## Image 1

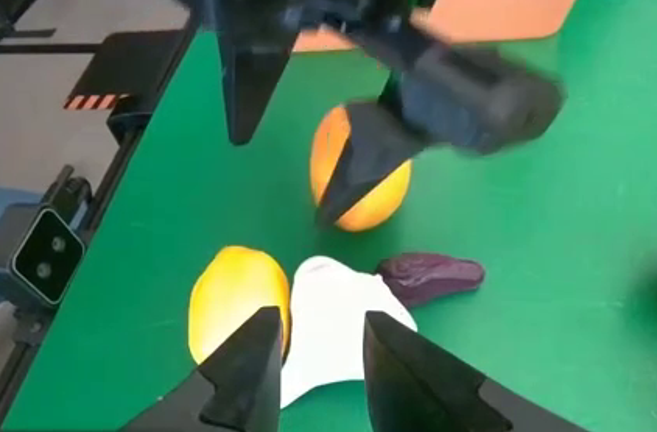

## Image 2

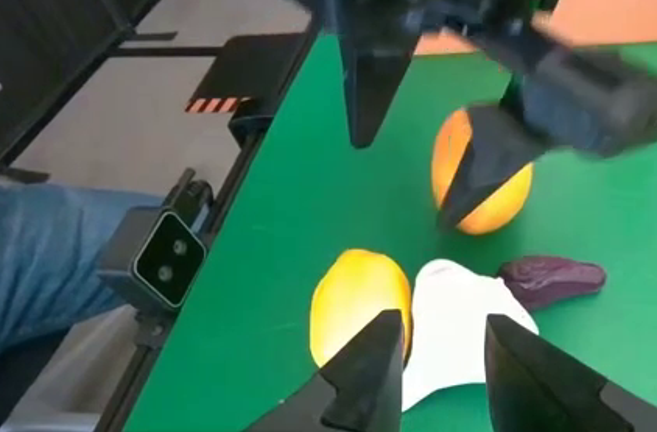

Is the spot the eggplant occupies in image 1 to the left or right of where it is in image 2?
Left.
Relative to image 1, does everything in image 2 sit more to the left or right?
Right.
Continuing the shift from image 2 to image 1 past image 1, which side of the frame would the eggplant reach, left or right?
Left.
